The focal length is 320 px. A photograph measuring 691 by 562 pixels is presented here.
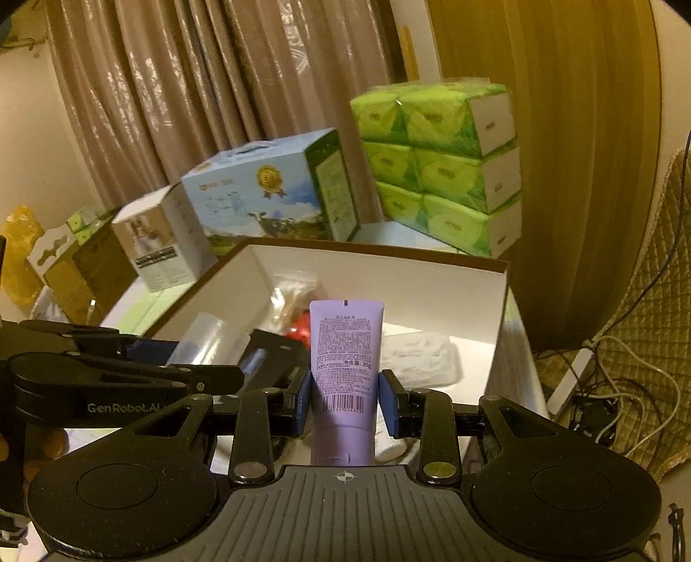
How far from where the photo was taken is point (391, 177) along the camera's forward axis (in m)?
0.525

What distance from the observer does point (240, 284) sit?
0.437 meters

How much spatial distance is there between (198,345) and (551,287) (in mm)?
743

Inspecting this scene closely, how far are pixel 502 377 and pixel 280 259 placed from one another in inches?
12.23

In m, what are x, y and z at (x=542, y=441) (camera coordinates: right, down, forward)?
(0.046, 0.033, 0.060)

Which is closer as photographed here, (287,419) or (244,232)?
(287,419)

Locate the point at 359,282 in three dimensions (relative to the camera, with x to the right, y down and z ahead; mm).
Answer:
(17, -21, 379)

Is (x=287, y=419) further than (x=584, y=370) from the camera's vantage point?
No

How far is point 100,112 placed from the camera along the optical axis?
117.8 centimetres

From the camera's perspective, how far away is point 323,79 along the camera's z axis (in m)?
1.072

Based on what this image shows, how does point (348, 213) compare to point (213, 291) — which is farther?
point (348, 213)

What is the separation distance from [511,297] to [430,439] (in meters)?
0.376

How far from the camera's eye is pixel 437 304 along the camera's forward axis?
34.0 centimetres

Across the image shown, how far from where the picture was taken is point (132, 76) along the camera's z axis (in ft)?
3.439

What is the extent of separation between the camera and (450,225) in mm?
469

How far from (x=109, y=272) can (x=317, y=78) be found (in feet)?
3.845

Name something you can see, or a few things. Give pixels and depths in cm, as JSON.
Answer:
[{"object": "purple tube", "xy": [345, 367], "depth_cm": 14.1}]

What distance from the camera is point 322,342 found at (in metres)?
0.154
